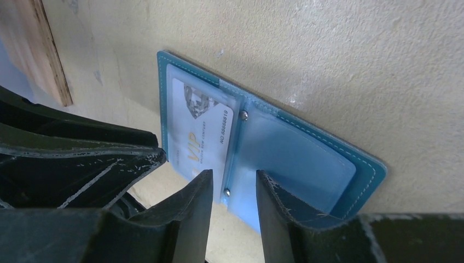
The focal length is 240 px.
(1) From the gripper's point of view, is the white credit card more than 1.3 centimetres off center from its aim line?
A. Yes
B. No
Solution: A. Yes
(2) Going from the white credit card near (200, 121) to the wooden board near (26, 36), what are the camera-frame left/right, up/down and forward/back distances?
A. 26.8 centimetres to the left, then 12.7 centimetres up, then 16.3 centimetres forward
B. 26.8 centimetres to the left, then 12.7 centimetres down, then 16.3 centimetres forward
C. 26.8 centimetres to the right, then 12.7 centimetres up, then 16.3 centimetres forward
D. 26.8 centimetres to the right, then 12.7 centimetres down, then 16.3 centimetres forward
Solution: A. 26.8 centimetres to the left, then 12.7 centimetres up, then 16.3 centimetres forward
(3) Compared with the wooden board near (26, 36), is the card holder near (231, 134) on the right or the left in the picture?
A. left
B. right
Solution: B. right
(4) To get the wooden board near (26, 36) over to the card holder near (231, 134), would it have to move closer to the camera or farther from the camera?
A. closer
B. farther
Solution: A. closer
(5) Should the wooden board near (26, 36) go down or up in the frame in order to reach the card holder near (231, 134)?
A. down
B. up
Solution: A. down
